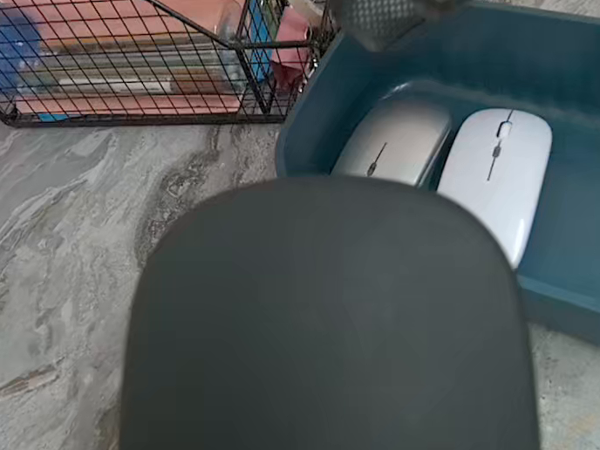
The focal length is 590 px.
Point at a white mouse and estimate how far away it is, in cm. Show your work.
Location: (503, 144)
Edge pixels: (444, 167), (539, 194)
Size in pixels = √((539 - 444)² + (194 - 167)²) = 99 px
True size ≈ 5.5 cm
Distance = focal length · true size / size in pixels = 590 · 5.5 / 99 = 32.8 cm
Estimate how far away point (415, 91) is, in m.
0.41
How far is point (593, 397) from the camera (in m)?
0.29
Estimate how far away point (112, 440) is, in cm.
34.1
